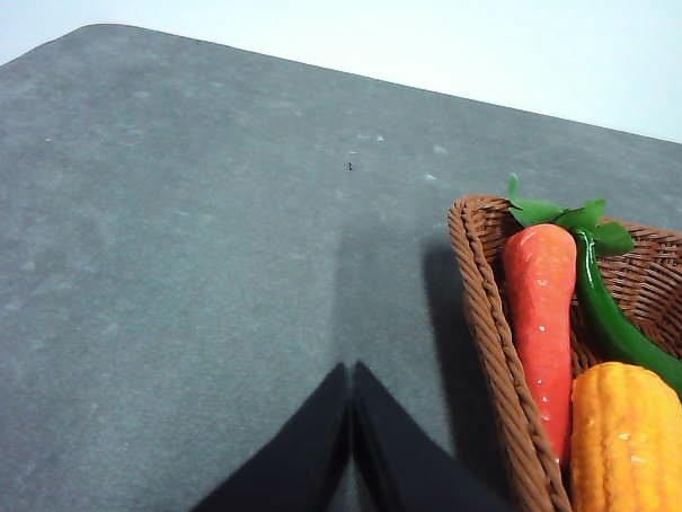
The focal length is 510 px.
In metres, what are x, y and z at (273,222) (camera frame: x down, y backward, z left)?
(-0.024, -0.377, 0.050)

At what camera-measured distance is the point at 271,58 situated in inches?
27.57

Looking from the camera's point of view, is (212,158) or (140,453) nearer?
(140,453)

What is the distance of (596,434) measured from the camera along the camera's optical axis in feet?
0.674

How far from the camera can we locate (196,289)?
12.05 inches

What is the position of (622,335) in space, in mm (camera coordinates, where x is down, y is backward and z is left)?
(45, -288, -160)

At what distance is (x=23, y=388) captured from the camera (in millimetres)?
234

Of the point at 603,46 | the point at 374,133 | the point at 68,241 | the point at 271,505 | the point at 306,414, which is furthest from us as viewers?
the point at 603,46

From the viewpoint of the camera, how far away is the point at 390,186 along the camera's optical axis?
46.1 centimetres

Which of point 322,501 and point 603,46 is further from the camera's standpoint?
point 603,46

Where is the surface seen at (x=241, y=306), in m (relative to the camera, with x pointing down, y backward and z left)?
(0.029, -0.302, 0.058)

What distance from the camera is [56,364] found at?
24.7 cm

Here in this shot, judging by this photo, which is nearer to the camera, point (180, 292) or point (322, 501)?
point (322, 501)

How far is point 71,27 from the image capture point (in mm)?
690

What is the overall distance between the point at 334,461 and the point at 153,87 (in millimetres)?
526

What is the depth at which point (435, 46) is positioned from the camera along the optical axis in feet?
2.241

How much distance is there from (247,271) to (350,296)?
67 mm

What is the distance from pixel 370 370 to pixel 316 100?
40.7cm

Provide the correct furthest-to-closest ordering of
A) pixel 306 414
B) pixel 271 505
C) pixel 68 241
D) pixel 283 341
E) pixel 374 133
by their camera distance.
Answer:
pixel 374 133 → pixel 68 241 → pixel 283 341 → pixel 306 414 → pixel 271 505

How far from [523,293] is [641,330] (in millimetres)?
124

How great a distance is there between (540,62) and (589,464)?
62.3 cm

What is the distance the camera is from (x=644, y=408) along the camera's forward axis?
207 mm

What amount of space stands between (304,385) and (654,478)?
15.5 centimetres
